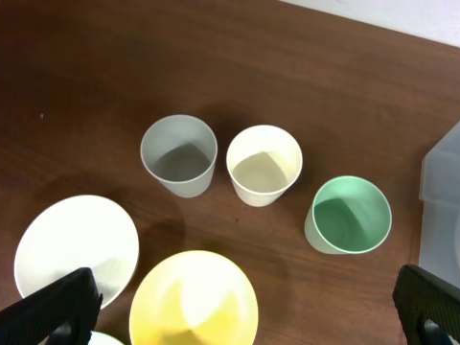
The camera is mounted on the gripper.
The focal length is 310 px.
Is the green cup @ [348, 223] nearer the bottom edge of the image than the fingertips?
No.

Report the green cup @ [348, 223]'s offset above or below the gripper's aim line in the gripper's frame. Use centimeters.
It's 14.5 centimeters down in the gripper's frame.

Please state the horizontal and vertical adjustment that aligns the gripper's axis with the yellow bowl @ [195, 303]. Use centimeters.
Move 5.9 centimeters left and 20.1 centimeters down.

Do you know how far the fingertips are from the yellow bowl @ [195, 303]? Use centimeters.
I'd put it at 26.8 centimeters.

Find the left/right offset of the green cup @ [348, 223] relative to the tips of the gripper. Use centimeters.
Best guess: 11.7 centimeters right.

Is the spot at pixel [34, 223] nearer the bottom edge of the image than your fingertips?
No.

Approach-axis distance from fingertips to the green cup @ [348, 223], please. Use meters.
0.237 meters more.

